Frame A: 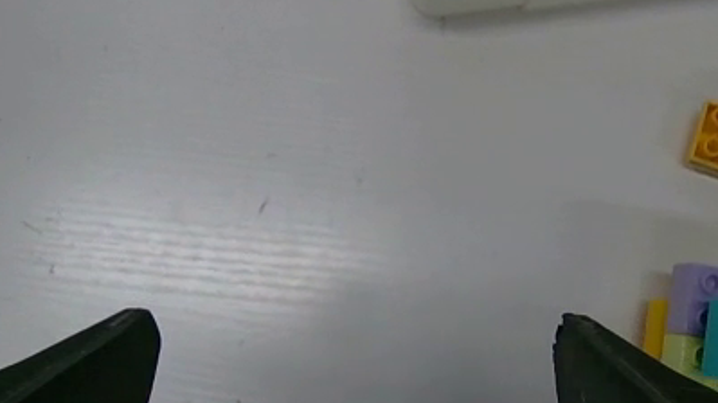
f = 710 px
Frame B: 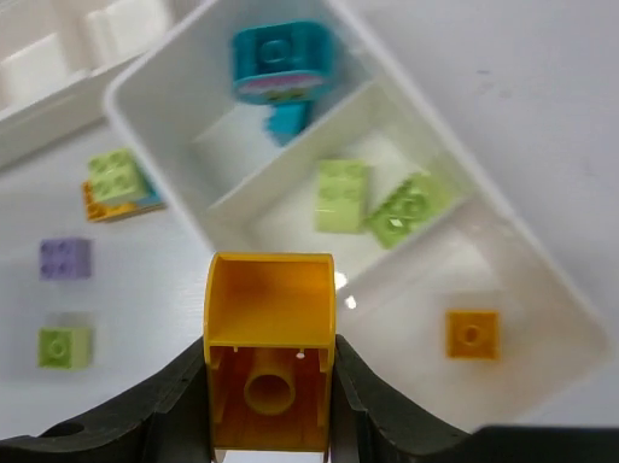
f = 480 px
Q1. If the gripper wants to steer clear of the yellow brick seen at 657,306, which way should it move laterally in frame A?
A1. Left

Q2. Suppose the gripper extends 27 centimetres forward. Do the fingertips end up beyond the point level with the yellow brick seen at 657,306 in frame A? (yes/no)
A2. Yes

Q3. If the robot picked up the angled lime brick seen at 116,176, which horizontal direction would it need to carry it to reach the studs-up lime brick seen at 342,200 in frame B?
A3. Right

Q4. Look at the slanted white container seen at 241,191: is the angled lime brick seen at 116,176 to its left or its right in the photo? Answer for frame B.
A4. Left

